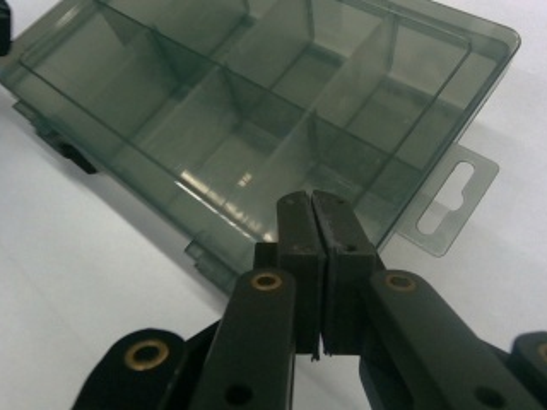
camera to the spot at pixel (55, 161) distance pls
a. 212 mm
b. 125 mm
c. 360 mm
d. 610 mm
a.
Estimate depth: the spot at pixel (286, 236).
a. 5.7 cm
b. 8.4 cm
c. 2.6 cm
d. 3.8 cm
b.
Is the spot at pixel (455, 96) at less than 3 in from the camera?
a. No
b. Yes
a.
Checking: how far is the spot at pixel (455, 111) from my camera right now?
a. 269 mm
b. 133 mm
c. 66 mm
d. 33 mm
b.
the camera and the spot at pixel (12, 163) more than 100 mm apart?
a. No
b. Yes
b.
